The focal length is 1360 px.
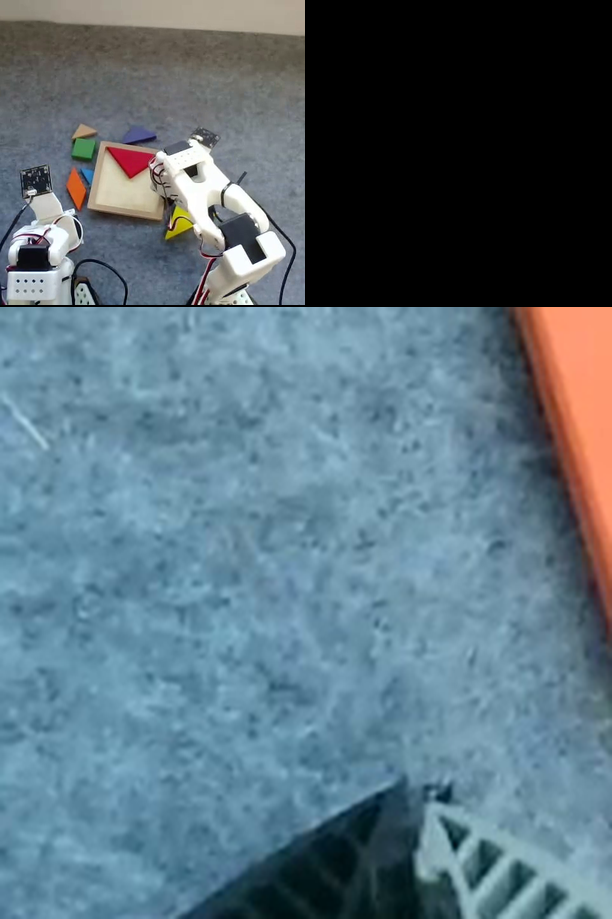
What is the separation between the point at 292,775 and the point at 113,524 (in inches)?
1.14

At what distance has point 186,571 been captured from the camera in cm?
13.2

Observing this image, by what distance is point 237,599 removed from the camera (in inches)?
5.19

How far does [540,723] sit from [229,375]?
45 mm

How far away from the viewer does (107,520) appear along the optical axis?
133 mm

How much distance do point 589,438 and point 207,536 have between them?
0.037m

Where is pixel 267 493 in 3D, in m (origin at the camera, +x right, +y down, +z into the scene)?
(-0.004, -0.011, 0.132)

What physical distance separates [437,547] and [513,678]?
0.57 inches

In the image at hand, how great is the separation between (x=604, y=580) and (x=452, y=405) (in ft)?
0.076

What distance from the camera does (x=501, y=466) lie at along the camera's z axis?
0.131 metres

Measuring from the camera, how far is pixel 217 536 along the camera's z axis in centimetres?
13.2

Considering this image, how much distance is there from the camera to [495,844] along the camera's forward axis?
0.115m

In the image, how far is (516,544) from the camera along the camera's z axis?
131 mm

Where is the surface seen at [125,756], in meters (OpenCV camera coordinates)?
(-0.017, 0.014, 0.132)

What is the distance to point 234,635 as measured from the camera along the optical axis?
13.2 centimetres

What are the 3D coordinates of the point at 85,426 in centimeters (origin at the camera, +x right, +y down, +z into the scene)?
(-2.0, -1.7, 13.3)

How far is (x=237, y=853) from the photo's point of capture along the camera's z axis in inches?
5.15
